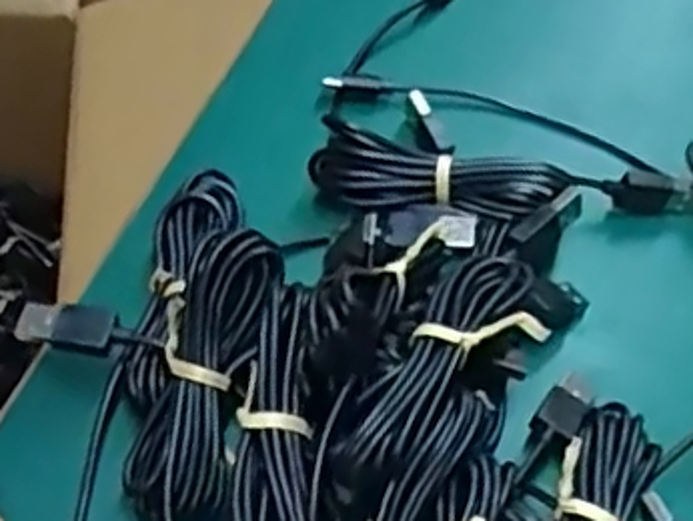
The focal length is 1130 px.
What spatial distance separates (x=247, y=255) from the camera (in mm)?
344

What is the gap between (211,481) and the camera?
33.8cm

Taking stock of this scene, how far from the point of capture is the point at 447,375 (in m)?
0.312

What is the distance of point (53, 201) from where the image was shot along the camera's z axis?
3.233 ft

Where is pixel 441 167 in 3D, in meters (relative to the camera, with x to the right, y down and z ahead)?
(0.033, -0.032, 0.395)

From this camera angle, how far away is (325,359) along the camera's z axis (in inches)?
11.84

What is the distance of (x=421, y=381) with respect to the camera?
12.19 inches

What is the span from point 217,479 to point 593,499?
0.111 m

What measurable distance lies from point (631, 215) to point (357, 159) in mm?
103

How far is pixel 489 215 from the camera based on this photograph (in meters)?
0.398

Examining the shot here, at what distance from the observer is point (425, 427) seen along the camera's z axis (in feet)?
1.022

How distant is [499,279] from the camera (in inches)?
13.36

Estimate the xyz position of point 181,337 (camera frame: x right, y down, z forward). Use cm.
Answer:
(-5.0, 2.3, 34.0)

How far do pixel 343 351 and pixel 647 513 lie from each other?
0.107 meters

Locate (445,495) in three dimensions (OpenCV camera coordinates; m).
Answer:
(0.028, 0.066, 0.313)

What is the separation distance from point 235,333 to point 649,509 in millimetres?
134
